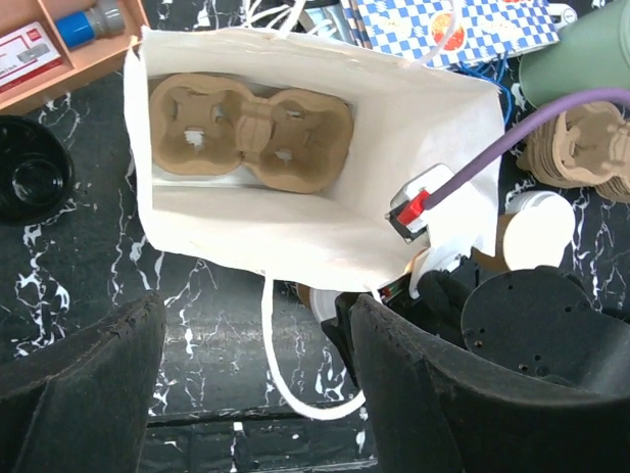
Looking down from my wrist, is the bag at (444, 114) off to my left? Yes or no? no
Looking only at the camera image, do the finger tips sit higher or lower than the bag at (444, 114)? lower
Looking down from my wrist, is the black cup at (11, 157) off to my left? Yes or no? yes
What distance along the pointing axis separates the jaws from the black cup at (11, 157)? 25.0 cm
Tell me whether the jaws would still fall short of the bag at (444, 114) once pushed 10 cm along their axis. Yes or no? yes
